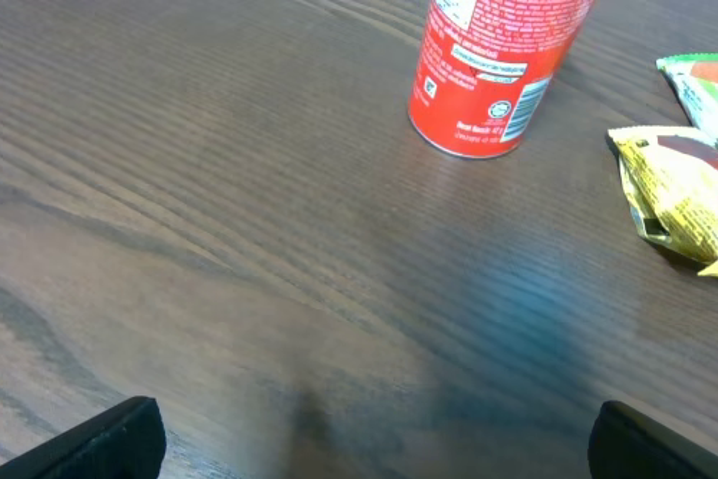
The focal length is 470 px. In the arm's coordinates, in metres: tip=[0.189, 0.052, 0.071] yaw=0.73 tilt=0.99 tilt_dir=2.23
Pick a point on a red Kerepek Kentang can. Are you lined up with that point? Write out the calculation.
Red Kerepek Kentang can: at (496, 42)
Where the gripper would land if lowered straight down: (346, 469)
Error right in the picture: about 0.050 m
Error up in the picture: about 0.152 m
Picture right, in the arm's axes = (cos(yaw), sin(yaw)) = (cos(0.73), sin(0.73)) = (0.745, 0.667)
Picture up, in the arm's axes = (-sin(yaw), cos(yaw)) = (-0.667, 0.745)
Move = error right * picture right + error up * picture up = 0.050 * (0.745, 0.667) + 0.152 * (-0.667, 0.745) = (-0.064, 0.147) m
New position = tip + move = (0.189, 0.052) + (-0.064, 0.147) = (0.125, 0.199) m
Length of the move = sqrt((-0.064)^2 + 0.147^2) = 0.160 m
Lined up (within 0.02 m)? 0.160 >= 0.02, so no
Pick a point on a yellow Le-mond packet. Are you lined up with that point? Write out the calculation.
Yellow Le-mond packet: at (704, 210)
Where the gripper would land if lowered straight down: (346, 469)
Error right in the picture: about 0.156 m
Error up in the picture: about 0.106 m
Picture right, in the arm's axes = (cos(yaw), sin(yaw)) = (cos(0.73), sin(0.73)) = (0.745, 0.667)
Picture up, in the arm's axes = (-sin(yaw), cos(yaw)) = (-0.667, 0.745)
Move = error right * picture right + error up * picture up = 0.156 * (0.745, 0.667) + 0.106 * (-0.667, 0.745) = (0.046, 0.183) m
New position = tip + move = (0.189, 0.052) + (0.046, 0.183) = (0.235, 0.235) m
Length of the move = sqrt(0.046^2 + 0.183^2) = 0.189 m
Lined up (within 0.02 m)? 0.189 >= 0.02, so no
